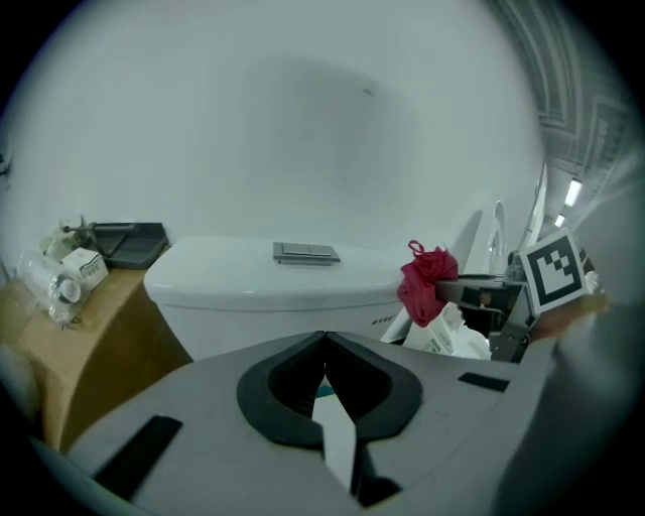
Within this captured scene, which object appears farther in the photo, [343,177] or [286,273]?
[343,177]

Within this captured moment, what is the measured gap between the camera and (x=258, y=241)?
221 mm

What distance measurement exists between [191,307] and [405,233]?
51.1cm

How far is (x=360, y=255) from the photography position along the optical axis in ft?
0.858

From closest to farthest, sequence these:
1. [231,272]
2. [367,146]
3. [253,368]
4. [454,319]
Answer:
[253,368], [231,272], [367,146], [454,319]

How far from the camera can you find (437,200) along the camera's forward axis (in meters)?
0.409

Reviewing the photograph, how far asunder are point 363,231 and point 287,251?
25.7 cm

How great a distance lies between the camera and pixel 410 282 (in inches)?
7.50

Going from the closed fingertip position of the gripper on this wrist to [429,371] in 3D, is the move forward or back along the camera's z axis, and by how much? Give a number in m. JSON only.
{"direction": "back", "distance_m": 0.061}

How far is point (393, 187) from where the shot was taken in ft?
1.144

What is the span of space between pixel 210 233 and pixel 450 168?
27.53 inches

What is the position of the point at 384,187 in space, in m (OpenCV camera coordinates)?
(0.150, -0.170, 0.343)

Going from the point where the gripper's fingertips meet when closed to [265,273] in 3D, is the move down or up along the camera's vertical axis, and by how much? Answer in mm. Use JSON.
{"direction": "up", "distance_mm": 35}

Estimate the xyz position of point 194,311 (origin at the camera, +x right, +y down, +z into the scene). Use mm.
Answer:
(-142, 60, 131)

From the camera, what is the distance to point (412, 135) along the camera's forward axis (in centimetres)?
28.9

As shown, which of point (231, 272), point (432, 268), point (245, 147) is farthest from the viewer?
point (245, 147)

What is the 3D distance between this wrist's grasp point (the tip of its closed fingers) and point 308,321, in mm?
80

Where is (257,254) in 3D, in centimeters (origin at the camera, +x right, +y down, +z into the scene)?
(-8.6, -0.3, 18.8)

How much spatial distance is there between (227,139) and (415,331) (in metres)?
0.985

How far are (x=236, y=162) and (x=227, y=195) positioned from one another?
0.065m

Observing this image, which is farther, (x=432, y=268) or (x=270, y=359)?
(x=432, y=268)

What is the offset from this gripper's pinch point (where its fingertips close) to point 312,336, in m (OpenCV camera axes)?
(-0.015, 0.001, -0.012)

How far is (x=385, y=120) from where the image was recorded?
260 mm

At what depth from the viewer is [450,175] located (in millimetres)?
376

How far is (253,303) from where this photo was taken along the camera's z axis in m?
0.140

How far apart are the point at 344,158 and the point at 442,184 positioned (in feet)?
1.154
